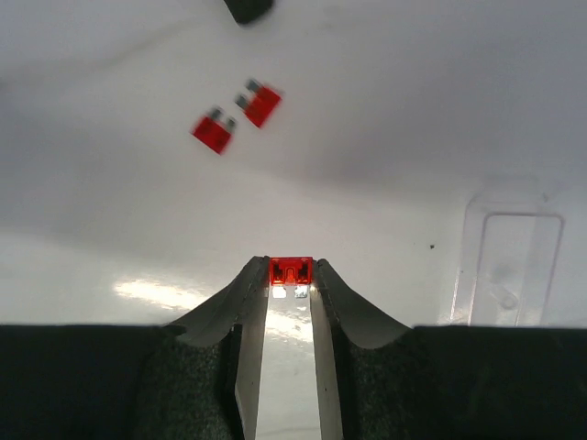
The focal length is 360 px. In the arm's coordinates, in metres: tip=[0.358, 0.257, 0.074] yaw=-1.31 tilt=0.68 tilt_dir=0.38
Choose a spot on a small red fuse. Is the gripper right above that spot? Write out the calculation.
Small red fuse: pixel (290, 271)
Spot straight below the gripper: (282, 265)
Offset right in the picture: about 0.004 m
Offset up in the picture: about 0.001 m
Picture right, in the arm's axes = (cos(yaw), sin(yaw)) = (cos(-1.31), sin(-1.31)) = (0.258, -0.966)
Picture up, in the arm's axes = (-sin(yaw), cos(yaw)) = (0.966, 0.258)
Move = offset right * picture right + offset up * picture up = 0.004 * (0.258, -0.966) + 0.001 * (0.966, 0.258) = (0.002, -0.004) m
Target = tip + move = (0.358, 0.257) + (0.002, -0.004) = (0.360, 0.253) m
Length of the move = sqrt(0.002^2 + (-0.004)^2) = 0.004 m
Lined up (within 0.02 m)? 0.004 < 0.02, so yes
